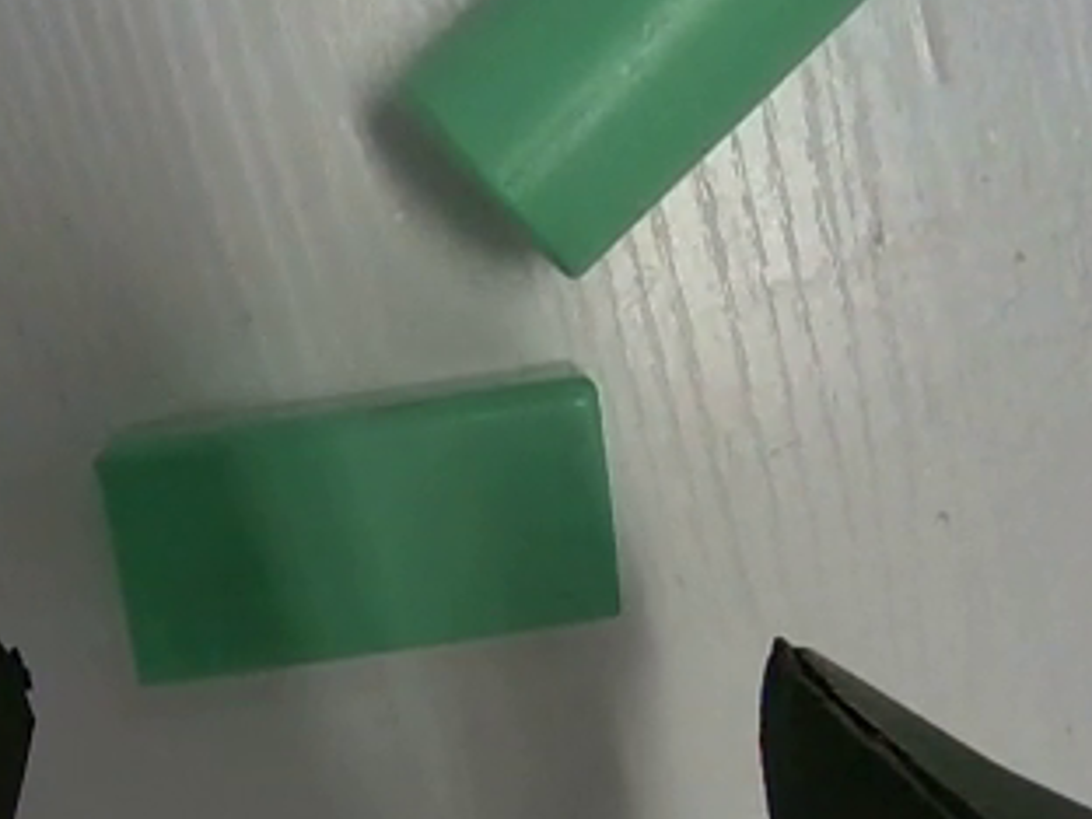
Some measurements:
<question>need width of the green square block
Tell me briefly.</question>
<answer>Looks like 3.1 cm.</answer>
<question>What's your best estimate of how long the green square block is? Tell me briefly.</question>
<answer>I make the green square block about 6.1 cm.</answer>
